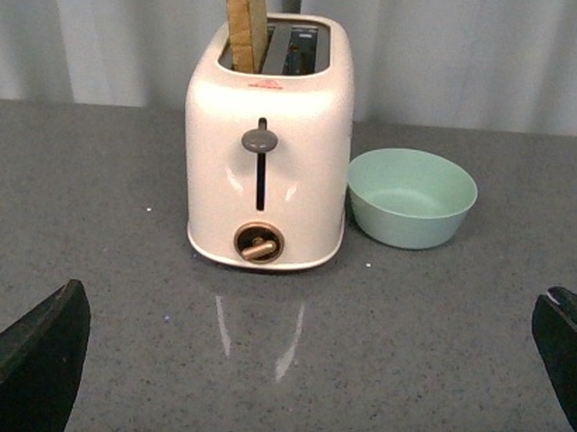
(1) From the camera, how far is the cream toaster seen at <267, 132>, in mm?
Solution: The cream toaster seen at <267, 132> sits about 377 millimeters away.
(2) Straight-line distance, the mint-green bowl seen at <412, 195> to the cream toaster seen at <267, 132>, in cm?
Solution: Estimated: 24.6 centimeters.
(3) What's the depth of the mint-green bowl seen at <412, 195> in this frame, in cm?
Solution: 56.6 centimeters from the camera.
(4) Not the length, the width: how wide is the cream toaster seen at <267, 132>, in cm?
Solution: 12.2 centimeters or so.
